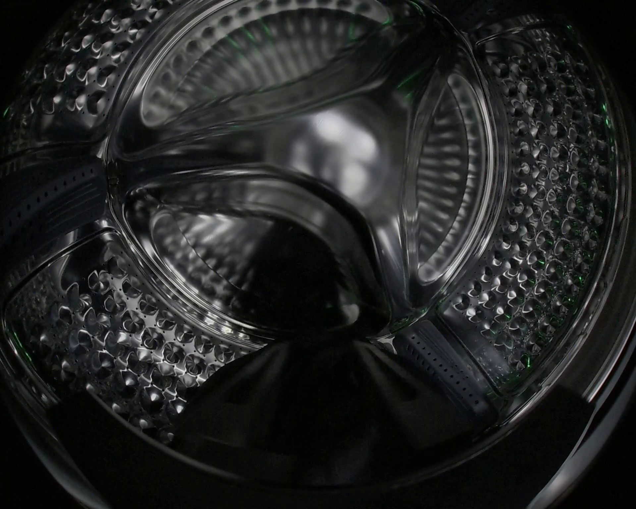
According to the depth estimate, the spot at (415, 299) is 22.4 cm from the camera.
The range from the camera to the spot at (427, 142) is 12.6 cm.
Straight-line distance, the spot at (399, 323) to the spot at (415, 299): 4.5 cm.
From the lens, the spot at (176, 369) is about 12.6 cm away.
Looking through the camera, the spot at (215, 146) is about 10.9 cm away.
